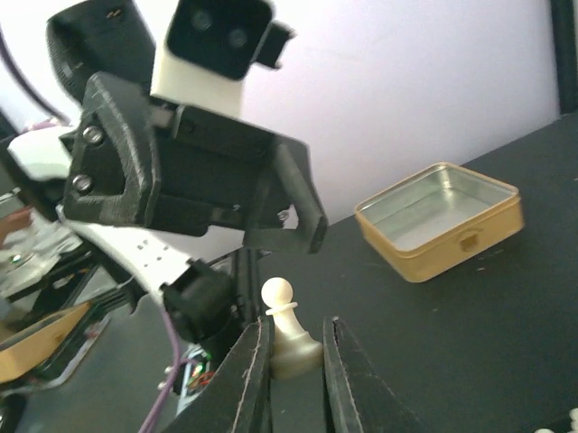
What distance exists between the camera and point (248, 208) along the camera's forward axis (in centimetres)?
20.7

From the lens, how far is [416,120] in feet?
2.361

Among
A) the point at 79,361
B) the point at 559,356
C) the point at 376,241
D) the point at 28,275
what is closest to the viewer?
the point at 559,356

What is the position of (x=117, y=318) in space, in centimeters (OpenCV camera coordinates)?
(-36.4, 22.0, 76.3)

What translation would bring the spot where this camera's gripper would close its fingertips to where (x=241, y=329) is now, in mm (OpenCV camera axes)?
(-64, 124, 398)

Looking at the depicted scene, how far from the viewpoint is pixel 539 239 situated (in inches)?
17.80

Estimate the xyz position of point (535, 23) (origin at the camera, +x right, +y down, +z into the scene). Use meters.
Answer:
(0.480, -0.374, 0.672)

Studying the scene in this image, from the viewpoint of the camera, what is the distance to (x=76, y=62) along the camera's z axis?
0.209 meters

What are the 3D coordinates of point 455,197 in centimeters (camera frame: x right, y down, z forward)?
(29.6, -3.6, 61.2)

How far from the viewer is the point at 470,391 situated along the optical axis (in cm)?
33.3

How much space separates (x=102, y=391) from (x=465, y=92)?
86.6 centimetres

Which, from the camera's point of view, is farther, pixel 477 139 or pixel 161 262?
pixel 477 139

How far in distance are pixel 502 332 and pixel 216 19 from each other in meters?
0.395

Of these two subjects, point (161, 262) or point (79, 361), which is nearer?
point (161, 262)

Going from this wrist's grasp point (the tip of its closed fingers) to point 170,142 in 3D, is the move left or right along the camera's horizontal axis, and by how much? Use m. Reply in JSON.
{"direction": "left", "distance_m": 0.061}

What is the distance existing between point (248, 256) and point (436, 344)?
0.440 meters

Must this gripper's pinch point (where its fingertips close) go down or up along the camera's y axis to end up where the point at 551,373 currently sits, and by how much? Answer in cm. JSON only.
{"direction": "down", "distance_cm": 10.8}

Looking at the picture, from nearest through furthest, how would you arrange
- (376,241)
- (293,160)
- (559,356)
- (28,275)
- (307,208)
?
1. (307,208)
2. (293,160)
3. (559,356)
4. (376,241)
5. (28,275)

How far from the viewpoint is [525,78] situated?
71.3 cm

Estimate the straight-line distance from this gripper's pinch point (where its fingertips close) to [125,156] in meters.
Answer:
0.086

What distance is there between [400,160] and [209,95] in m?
0.635

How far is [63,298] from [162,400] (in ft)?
2.972

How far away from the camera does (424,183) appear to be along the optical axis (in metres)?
0.628

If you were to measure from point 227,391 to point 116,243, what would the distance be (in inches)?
17.87

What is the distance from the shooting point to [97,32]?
207mm

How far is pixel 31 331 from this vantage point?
0.661m

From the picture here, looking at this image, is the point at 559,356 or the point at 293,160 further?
the point at 559,356
